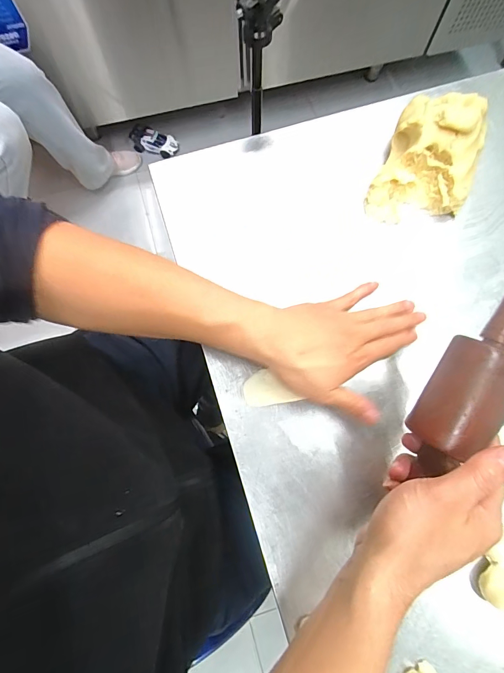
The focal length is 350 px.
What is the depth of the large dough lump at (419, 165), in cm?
43.2
